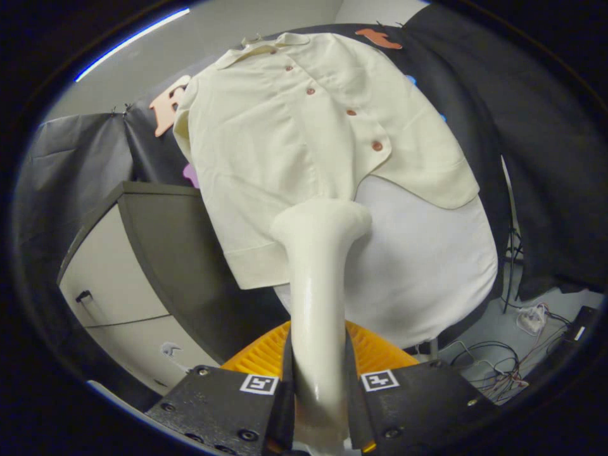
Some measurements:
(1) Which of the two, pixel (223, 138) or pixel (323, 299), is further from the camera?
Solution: pixel (223, 138)
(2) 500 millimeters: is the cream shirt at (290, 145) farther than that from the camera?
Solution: nope
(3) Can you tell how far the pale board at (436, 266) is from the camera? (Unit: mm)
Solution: 234 millimeters
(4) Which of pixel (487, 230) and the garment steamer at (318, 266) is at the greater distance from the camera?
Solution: pixel (487, 230)
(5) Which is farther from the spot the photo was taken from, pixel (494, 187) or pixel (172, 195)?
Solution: pixel (494, 187)
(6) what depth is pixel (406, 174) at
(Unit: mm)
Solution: 242 millimeters
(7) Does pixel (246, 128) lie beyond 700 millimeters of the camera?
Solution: nope
